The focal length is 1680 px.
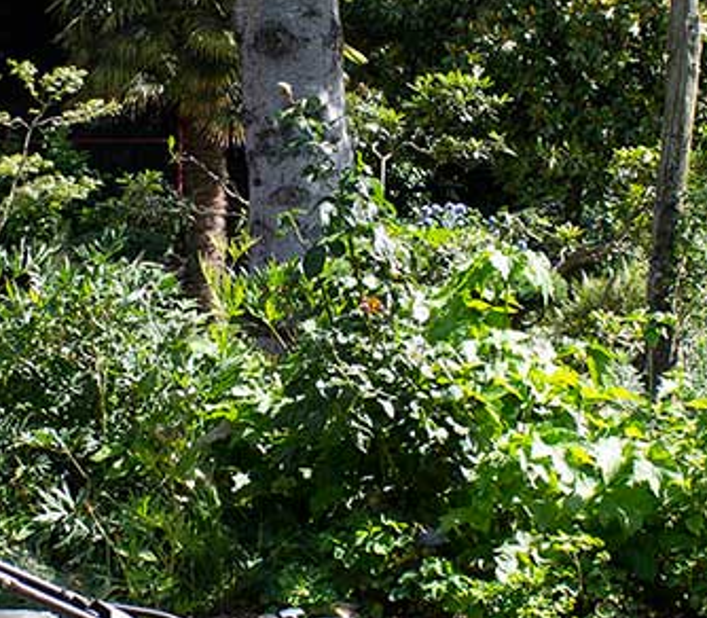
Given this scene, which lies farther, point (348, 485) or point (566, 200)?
point (566, 200)

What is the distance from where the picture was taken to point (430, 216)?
6949mm

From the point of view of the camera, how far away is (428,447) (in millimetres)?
5972

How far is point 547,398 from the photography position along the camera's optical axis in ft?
20.5

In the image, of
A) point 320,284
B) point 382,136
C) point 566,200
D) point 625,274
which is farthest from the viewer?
point 566,200

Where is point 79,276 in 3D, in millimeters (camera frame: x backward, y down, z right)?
(-6850, -134, -1126)

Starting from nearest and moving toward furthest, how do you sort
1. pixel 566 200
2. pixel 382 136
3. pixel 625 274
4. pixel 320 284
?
pixel 320 284, pixel 382 136, pixel 625 274, pixel 566 200

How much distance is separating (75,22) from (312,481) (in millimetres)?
10416

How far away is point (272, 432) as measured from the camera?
6.32m

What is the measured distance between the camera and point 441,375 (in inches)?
235

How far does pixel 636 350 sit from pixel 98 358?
10.2ft

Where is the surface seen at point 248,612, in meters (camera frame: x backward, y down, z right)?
(-6.15, 1.10, -0.38)

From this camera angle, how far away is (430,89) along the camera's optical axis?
9910mm

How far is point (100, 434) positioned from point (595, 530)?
1892 millimetres

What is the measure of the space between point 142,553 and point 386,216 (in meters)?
1.56

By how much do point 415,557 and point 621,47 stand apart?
32.0 feet

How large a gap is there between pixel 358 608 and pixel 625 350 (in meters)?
2.85

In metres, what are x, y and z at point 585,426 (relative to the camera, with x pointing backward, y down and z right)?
(-6.22, 0.42, 0.83)

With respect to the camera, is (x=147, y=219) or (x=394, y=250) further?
(x=147, y=219)

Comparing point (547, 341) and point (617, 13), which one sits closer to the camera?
point (547, 341)

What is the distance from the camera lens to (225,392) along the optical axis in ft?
21.3

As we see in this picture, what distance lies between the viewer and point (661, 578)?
6.08 metres

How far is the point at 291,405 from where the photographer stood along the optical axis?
6.07 meters
